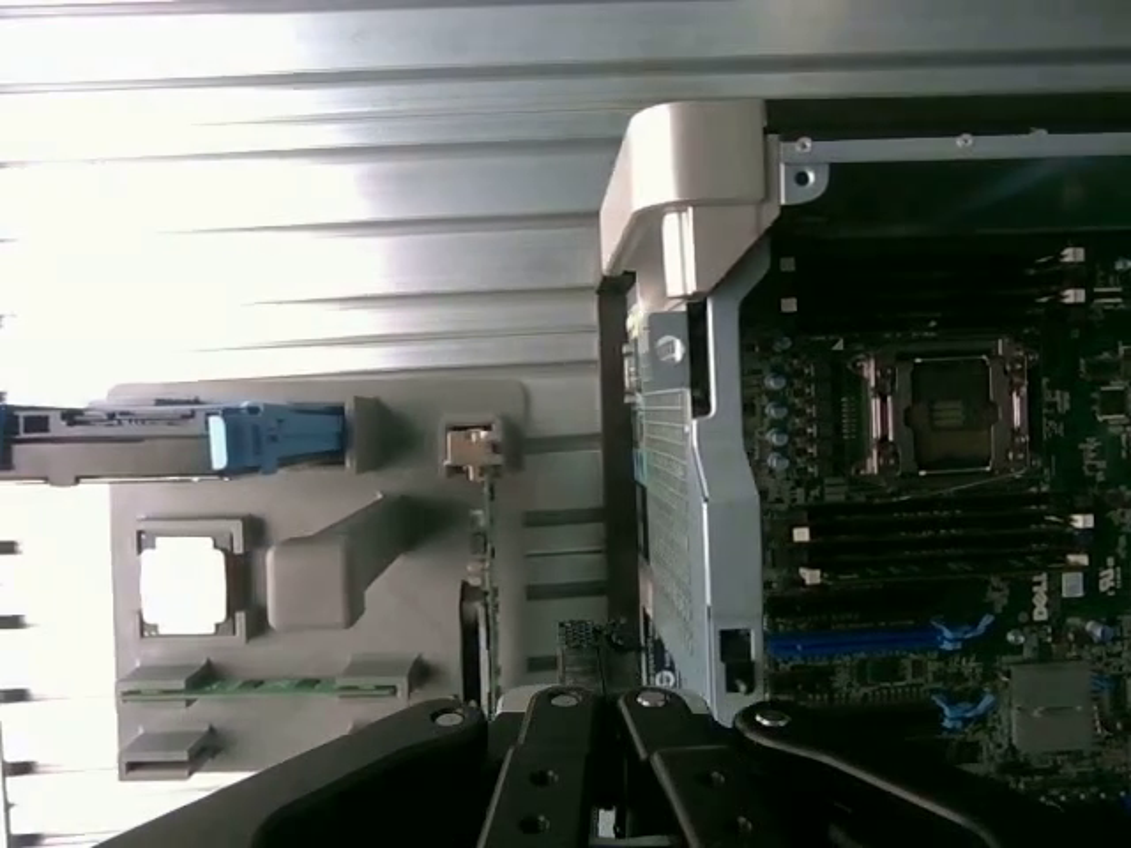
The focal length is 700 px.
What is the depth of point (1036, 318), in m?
0.360
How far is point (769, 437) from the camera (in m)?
0.356
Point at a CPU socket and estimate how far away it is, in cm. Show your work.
Pixel: (948, 405)
Edge pixels: (868, 412), (1027, 406)
Apparent span = sqrt((1027 - 868)^2 + (412 - 406)^2) = 159 px
Real span ≈ 8.5 cm
Distance = focal length * real span / apparent span = 700 * 8.5 / 159 = 37.4 cm
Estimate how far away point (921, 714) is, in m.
0.366
